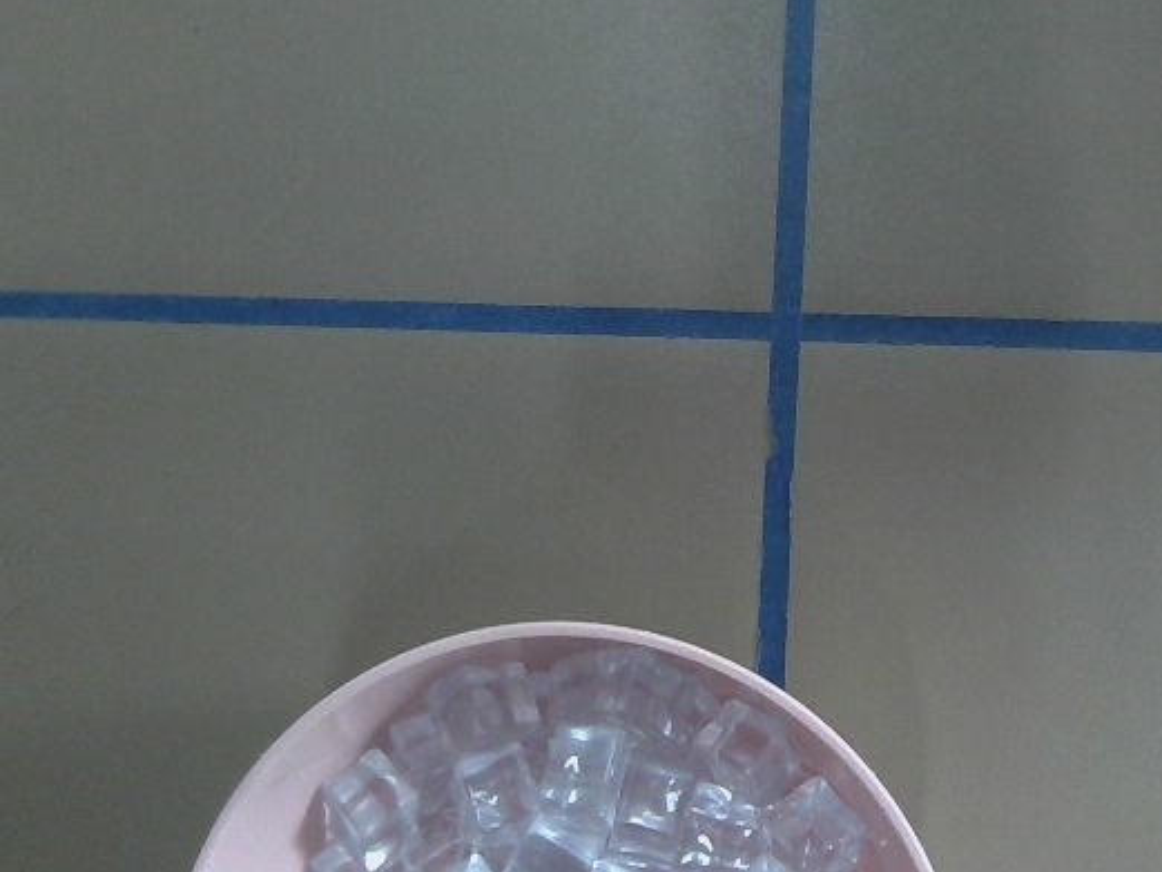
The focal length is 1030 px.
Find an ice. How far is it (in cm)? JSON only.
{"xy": [746, 750], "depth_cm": 30.3}
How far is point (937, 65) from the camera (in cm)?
36.0
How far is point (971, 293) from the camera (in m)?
0.356
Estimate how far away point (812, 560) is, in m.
0.355
